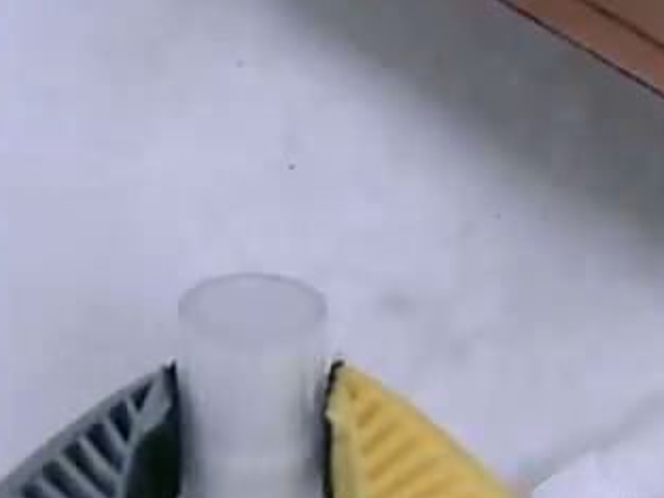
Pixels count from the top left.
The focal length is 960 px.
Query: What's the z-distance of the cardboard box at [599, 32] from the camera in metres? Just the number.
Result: 0.171
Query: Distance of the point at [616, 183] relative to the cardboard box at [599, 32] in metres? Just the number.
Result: 0.033
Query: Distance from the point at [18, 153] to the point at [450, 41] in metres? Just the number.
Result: 0.109
